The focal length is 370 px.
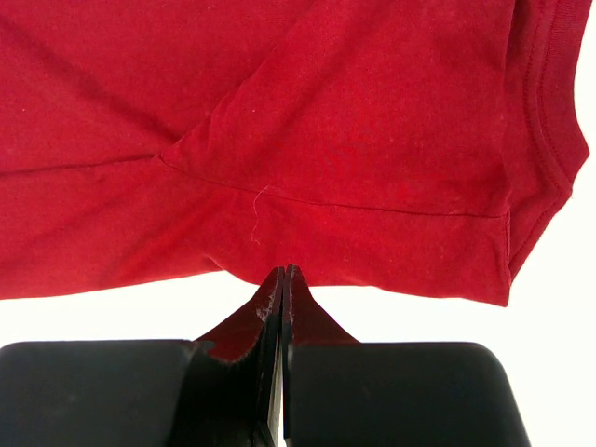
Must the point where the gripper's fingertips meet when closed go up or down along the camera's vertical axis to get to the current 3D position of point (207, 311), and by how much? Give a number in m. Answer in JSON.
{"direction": "down", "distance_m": 0.046}

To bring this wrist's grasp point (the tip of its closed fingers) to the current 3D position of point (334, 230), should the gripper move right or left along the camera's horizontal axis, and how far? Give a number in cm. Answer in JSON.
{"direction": "right", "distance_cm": 2.8}

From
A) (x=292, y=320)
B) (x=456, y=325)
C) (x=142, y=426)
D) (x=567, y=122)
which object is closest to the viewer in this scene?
(x=142, y=426)

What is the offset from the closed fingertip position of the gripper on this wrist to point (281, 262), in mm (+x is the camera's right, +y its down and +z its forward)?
(-7, 5, 101)

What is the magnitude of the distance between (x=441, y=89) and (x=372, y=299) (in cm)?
14.6

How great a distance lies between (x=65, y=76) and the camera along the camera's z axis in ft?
0.718

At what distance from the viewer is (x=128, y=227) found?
0.252 metres

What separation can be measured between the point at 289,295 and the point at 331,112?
141mm

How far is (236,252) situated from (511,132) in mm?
188

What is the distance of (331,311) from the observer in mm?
273

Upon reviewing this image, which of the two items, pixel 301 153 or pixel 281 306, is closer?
pixel 281 306

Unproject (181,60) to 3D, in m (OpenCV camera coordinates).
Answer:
(-0.070, -0.097, 0.214)

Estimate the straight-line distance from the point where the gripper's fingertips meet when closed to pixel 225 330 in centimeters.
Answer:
6.6

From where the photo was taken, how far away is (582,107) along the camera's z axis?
0.698 feet

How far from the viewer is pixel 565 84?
0.675 feet

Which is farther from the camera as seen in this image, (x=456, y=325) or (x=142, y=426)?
(x=456, y=325)

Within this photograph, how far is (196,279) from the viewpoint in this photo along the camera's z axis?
0.270m

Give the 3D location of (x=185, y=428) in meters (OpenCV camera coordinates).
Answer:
(-0.010, 0.018, 0.033)

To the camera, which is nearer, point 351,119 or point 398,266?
point 351,119

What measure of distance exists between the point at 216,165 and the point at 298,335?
170mm

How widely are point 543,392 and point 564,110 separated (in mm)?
219

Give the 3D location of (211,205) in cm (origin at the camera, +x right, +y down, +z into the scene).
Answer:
(-5.8, -1.4, 24.2)

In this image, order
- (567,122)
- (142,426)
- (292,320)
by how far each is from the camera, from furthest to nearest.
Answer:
(567,122) → (292,320) → (142,426)

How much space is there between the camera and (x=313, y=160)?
22.8 centimetres

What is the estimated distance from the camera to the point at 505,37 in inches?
7.81

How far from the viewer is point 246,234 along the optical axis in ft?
0.812

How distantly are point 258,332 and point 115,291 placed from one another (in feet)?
0.774
